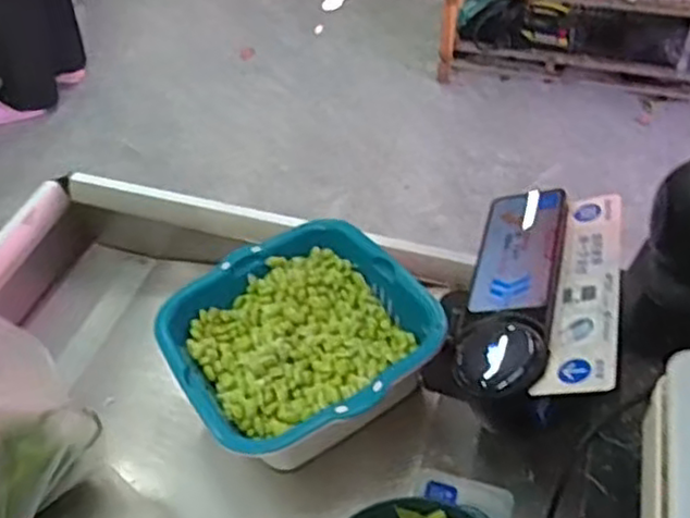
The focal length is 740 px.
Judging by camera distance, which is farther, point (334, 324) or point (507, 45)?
point (507, 45)

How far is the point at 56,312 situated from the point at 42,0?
6.120 feet

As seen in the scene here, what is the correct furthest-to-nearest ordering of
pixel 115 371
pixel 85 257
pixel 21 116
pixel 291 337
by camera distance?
1. pixel 21 116
2. pixel 85 257
3. pixel 115 371
4. pixel 291 337

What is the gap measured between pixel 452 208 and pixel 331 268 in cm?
152.2

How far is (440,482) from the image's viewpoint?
630 millimetres

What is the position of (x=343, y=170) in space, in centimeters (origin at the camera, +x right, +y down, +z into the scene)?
(-0.5, -28.0, 232.8)

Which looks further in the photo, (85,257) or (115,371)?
(85,257)

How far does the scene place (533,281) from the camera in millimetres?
639

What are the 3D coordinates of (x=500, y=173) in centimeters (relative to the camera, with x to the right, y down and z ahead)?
(49.1, -27.0, 233.1)

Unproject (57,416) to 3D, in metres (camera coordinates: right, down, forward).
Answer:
(-0.241, 0.132, 0.616)

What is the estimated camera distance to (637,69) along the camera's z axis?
8.811 feet

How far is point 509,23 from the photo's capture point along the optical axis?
2.68 metres

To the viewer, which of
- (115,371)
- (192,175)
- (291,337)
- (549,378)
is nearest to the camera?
(549,378)

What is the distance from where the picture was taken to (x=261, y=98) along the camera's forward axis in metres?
2.64

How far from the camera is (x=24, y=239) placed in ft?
2.67

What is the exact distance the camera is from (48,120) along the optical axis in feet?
8.20

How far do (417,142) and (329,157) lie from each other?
11.99 inches

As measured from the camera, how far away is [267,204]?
2.23 m

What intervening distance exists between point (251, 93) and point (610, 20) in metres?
1.32

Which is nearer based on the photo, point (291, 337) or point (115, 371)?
point (291, 337)

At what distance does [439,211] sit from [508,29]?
2.912 feet

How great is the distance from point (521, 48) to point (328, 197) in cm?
101.0

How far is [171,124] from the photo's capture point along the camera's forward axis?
2.46 m
